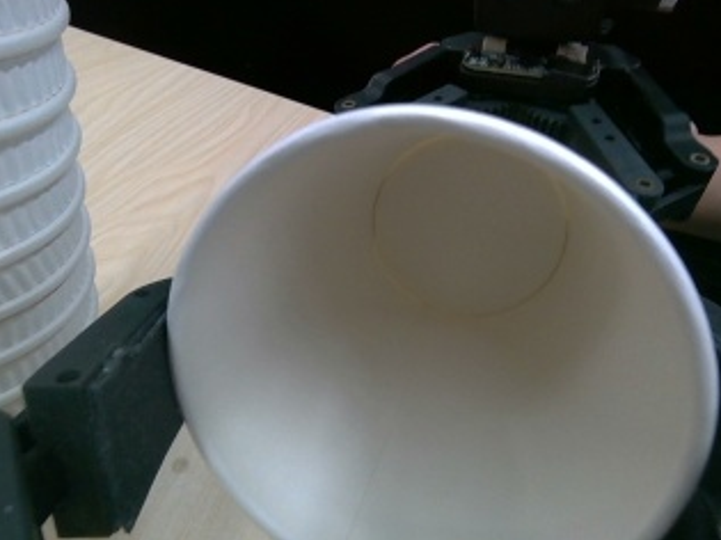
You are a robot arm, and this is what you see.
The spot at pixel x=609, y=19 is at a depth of 167 mm.
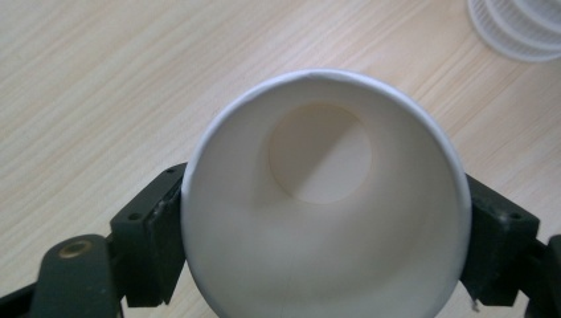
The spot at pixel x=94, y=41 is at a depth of 191 mm.
